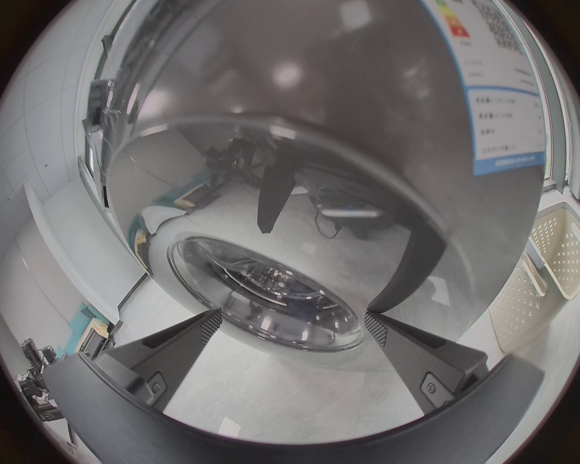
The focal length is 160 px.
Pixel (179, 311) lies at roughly 0.29 m from the camera.
